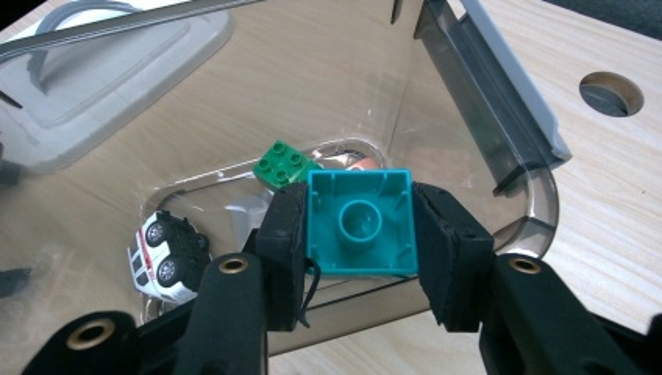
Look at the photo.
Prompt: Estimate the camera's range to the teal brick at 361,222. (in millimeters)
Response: 104 millimeters

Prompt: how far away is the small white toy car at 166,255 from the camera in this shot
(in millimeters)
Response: 198 millimeters

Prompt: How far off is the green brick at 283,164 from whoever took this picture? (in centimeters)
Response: 24.8 centimeters

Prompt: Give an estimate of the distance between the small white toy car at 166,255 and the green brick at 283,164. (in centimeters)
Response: 9.8 centimeters

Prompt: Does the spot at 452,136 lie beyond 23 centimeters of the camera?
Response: No

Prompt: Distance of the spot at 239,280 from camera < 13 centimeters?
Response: Yes

